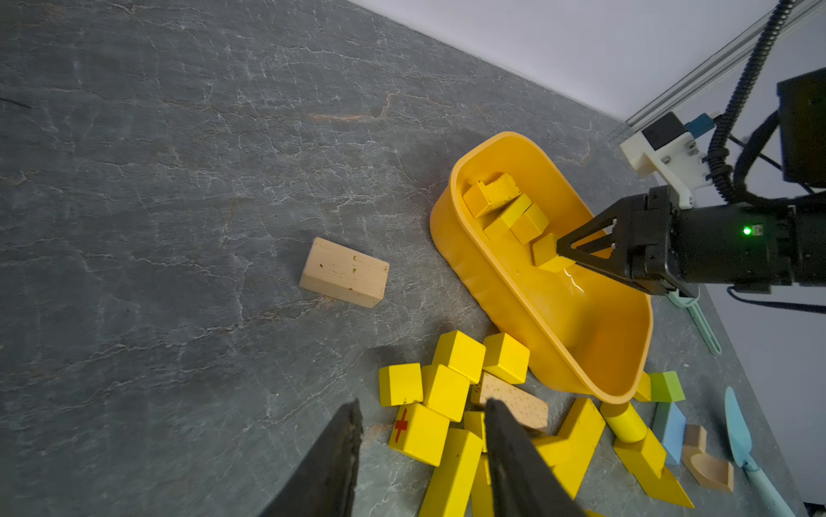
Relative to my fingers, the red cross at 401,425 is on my left.
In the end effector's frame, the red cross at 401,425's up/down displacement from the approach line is 106 millimeters down.
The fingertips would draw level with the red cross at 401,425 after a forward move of 70 millimeters.
